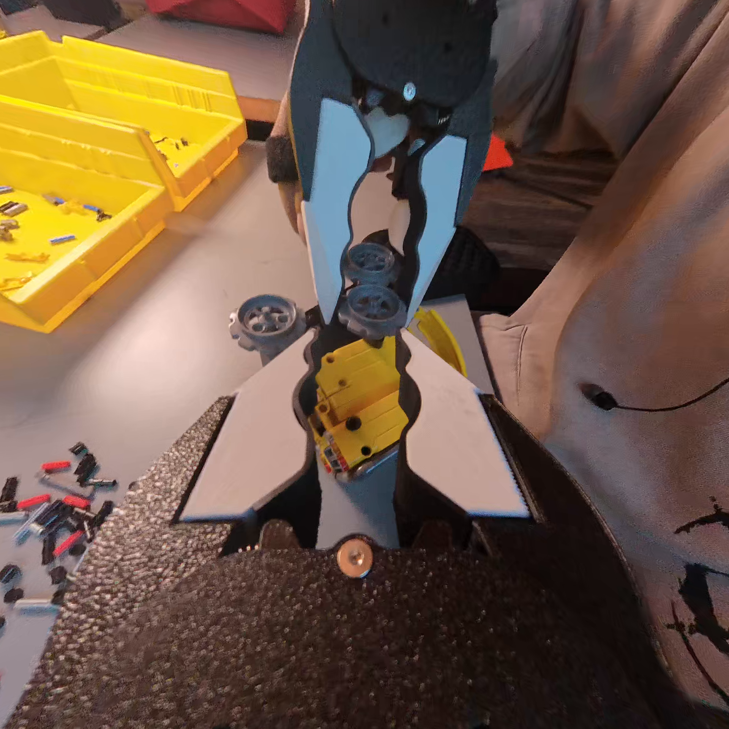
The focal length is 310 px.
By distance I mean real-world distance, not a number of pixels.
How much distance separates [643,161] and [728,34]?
7.0cm

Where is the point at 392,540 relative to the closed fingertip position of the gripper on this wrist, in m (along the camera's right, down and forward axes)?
(0.021, 0.144, 0.073)

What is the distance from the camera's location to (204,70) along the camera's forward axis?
43.8 cm

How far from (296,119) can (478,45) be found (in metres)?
0.09

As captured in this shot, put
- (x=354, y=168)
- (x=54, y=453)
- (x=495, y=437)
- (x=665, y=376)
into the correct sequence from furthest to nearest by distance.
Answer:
(x=54, y=453) > (x=665, y=376) > (x=354, y=168) > (x=495, y=437)

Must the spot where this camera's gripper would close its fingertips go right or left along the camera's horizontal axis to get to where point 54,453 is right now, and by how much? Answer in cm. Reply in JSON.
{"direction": "left", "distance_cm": 23.4}

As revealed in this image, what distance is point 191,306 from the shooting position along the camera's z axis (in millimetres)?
326

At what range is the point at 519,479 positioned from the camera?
70 mm

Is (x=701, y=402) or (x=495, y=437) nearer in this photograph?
(x=495, y=437)

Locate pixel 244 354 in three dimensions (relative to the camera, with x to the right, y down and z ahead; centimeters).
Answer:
(-11.8, -1.0, 30.1)

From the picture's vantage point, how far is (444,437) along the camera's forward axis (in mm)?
80

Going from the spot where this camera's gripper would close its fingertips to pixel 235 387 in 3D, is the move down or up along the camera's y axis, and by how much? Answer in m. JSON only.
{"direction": "down", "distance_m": 0.036}

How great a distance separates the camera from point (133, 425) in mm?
250

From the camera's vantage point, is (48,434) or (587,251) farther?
(587,251)

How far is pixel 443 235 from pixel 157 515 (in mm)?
171

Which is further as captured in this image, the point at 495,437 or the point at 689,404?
the point at 689,404

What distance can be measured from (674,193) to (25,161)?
0.64 m

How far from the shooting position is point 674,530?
7.26 inches

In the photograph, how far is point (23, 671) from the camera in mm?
169

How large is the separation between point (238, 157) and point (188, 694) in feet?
2.10

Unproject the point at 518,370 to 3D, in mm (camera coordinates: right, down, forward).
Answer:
(159, 6, 317)

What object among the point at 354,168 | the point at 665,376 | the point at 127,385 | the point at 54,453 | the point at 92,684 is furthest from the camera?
the point at 127,385

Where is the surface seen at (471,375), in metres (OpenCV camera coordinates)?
(0.110, 0.012, 0.317)

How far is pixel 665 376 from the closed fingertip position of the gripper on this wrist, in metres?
0.20

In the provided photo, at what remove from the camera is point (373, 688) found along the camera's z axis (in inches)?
1.54

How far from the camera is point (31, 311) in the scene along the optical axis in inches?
9.85

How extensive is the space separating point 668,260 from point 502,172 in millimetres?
2597
